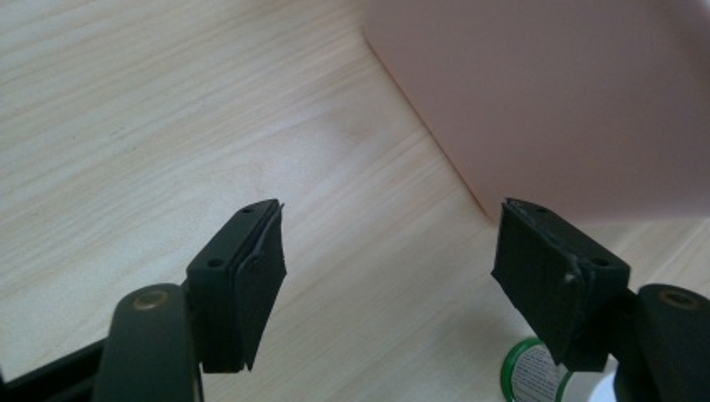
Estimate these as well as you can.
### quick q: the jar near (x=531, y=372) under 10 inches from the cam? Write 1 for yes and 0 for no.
1

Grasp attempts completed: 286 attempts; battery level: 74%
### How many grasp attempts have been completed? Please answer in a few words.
286 attempts

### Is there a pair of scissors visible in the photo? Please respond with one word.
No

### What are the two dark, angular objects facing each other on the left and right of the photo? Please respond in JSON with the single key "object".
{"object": "gripper fingers"}

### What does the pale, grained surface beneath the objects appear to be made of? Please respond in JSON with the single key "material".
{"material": "wood"}

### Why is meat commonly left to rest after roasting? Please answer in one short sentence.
Resting helps the meat retain its juices when it is carved.

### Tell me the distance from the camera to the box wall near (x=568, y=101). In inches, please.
4.2 inches

